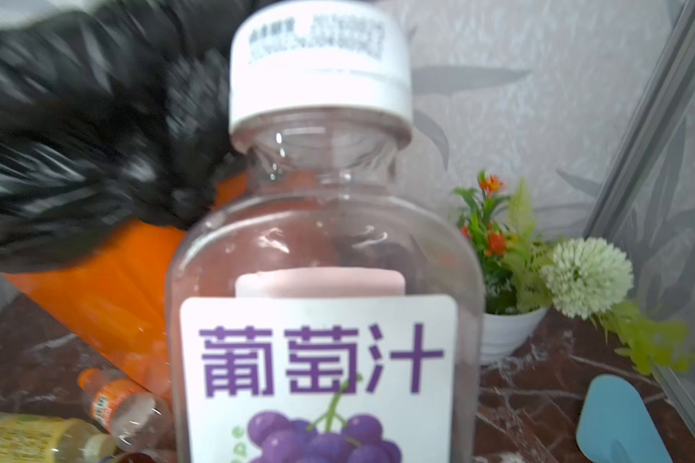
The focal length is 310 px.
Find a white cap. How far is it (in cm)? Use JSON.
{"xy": [319, 52], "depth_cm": 6.1}
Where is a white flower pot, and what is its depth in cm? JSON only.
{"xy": [506, 331], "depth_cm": 32.3}
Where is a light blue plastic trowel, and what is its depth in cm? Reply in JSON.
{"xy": [619, 438], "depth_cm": 31.3}
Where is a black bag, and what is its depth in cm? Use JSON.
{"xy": [59, 123], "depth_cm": 11.7}
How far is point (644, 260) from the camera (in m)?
0.44
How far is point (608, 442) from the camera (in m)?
0.31
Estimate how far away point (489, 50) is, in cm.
38.6
